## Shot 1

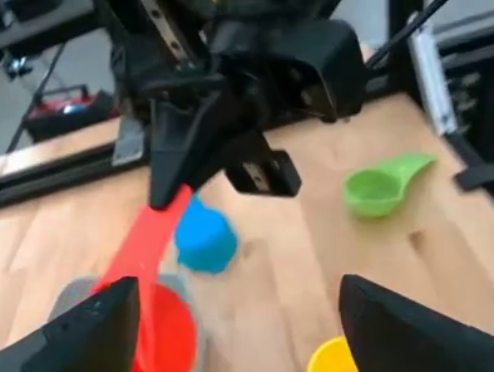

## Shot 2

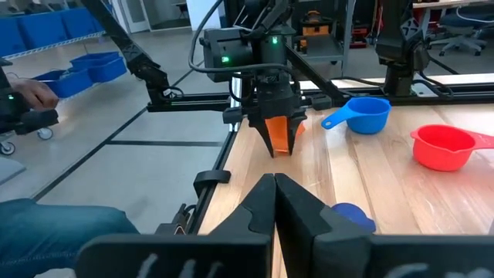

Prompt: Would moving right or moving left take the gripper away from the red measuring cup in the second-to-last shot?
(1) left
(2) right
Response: 2

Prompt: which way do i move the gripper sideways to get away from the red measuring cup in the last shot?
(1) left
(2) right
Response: 1

